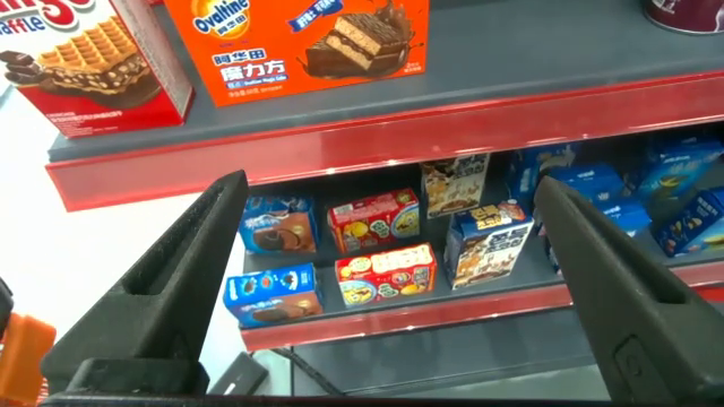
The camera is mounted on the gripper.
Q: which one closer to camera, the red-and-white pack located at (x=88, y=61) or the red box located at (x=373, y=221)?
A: the red-and-white pack
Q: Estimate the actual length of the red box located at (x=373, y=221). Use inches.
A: 5.2 inches
